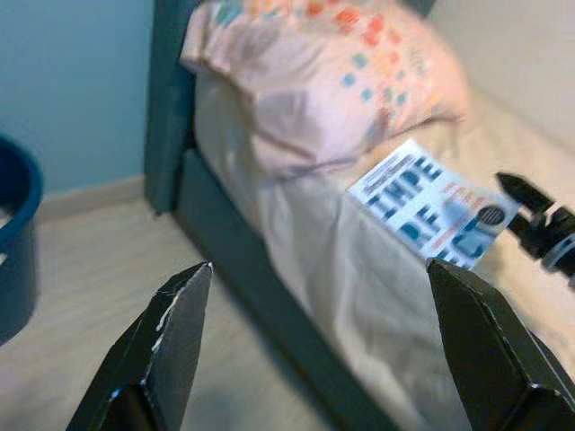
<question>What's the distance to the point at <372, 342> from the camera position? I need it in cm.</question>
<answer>Approx. 50.0cm.</answer>
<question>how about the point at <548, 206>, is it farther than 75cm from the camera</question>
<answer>Nope.</answer>
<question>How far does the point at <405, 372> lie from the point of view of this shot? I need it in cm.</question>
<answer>Approx. 47.7cm.</answer>
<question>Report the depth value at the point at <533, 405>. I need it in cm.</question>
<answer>Approx. 6.6cm.</answer>
